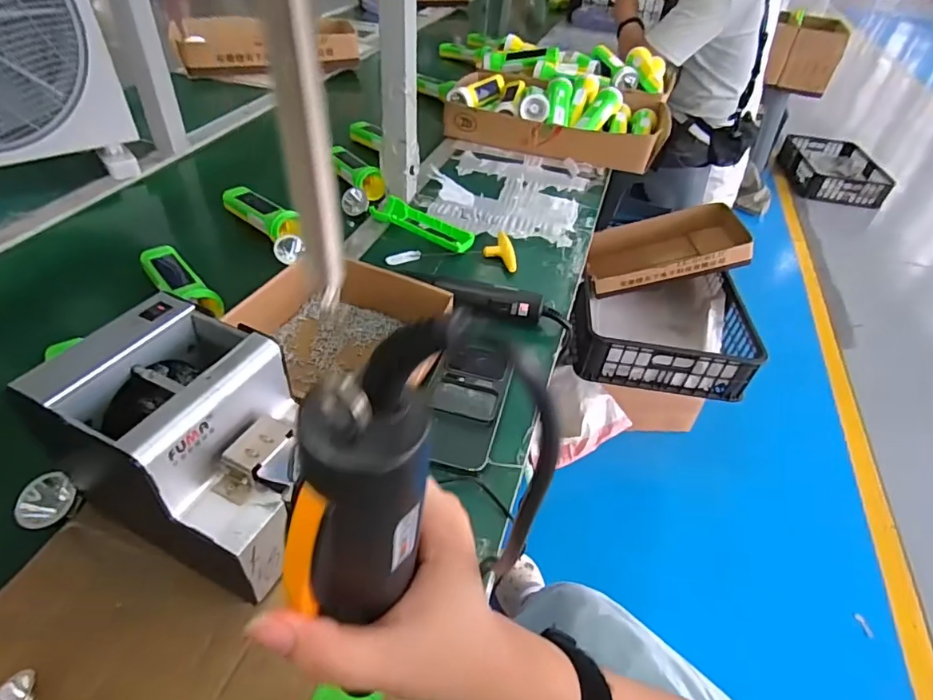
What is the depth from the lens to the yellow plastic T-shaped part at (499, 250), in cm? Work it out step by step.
Edge pixels: (483, 247), (517, 269)
Physical size parallel to the image plane ≈ 5.7 cm
Size in pixels = √((517 - 483)² + (269 - 247)²) = 40 px
Focal length ≈ 530 px
Depth = focal length × physical size / size in pixels = 530 × 5.7 / 40 = 75.5 cm
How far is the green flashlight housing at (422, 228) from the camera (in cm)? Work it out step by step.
Edge pixels: (378, 205), (472, 246)
Physical size parallel to the image plane ≈ 15.2 cm
Size in pixels = √((472 - 378)² + (246 - 205)²) = 103 px
Depth = focal length × physical size / size in pixels = 530 × 15.2 / 103 = 78.2 cm
